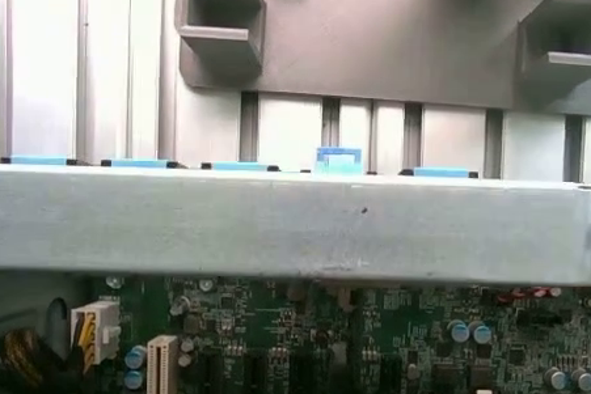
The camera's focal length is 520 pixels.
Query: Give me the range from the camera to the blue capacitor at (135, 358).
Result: 227 mm
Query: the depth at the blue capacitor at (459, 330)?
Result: 228 mm
